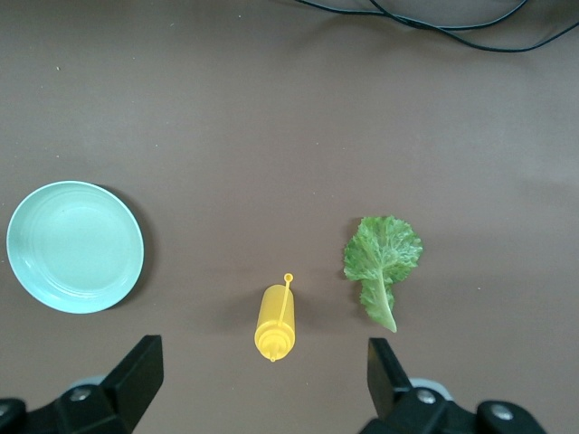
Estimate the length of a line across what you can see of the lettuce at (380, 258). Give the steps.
Real span ≈ 14.6 cm
Edges: (364, 308), (394, 217)
Span in the image = √((394 − 364)² + (308 − 217)²) = 96 px
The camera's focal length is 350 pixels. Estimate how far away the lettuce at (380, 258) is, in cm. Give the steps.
Distance from the camera = focal length × real span / span in the image = 350 × 14.6 / 96 = 53.2 cm
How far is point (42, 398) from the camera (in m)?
0.566
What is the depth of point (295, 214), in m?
0.534
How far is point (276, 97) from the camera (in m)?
0.511
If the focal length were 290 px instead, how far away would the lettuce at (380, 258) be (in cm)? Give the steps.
Distance from the camera = focal length × real span / span in the image = 290 × 14.6 / 96 = 44.1 cm
